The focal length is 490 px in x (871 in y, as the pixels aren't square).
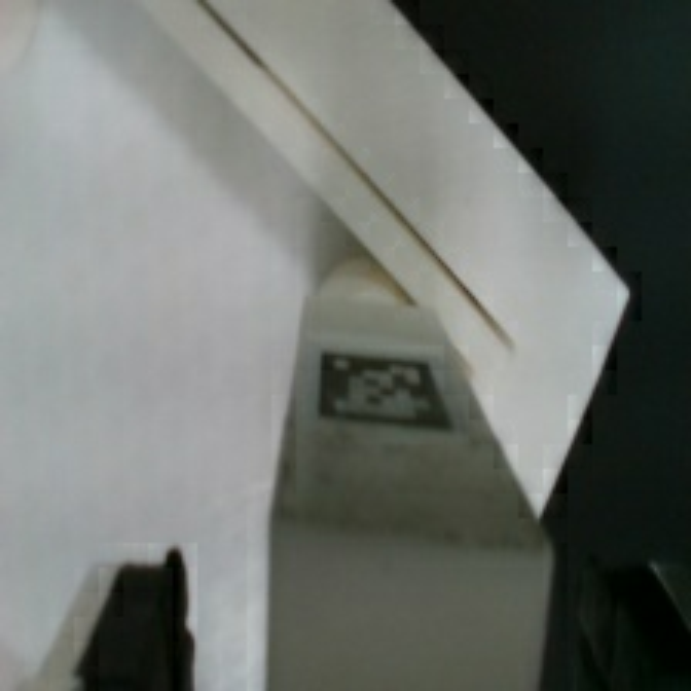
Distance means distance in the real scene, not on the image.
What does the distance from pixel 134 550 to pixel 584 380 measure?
0.428 feet

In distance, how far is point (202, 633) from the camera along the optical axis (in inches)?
6.08

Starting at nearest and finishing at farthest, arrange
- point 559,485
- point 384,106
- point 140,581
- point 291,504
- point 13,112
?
point 291,504 < point 140,581 < point 384,106 < point 13,112 < point 559,485

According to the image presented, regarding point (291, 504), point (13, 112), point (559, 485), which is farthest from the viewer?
point (559, 485)

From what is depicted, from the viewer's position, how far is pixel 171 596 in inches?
3.11

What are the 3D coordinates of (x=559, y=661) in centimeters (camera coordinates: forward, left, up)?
(16.1, -6.9, -6.0)

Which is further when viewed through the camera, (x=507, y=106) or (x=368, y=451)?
(x=507, y=106)

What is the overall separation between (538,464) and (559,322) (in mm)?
21

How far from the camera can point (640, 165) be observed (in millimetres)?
140

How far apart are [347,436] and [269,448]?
0.082 m

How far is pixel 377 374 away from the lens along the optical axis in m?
0.087

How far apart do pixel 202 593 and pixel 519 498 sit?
11.9 cm

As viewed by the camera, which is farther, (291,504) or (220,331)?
(220,331)

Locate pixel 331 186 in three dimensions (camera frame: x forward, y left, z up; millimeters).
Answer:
(111, 4, 20)

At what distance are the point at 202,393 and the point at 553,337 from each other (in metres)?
0.097

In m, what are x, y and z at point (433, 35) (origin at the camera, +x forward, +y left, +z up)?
(0.133, -0.023, 0.047)

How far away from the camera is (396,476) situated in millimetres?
62

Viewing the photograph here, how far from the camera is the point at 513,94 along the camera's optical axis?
5.34 inches

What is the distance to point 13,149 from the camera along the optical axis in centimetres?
13.2

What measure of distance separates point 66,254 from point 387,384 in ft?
0.334

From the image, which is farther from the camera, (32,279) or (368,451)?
(32,279)

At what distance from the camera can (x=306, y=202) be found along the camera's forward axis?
0.137 metres

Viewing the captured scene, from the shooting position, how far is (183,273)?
5.45 inches
